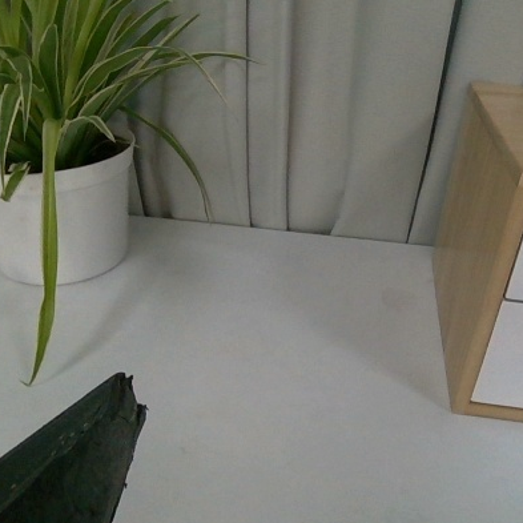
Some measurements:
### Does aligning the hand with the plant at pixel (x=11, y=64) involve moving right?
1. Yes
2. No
2

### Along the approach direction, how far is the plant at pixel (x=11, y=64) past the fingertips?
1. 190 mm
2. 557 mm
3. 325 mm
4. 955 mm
3

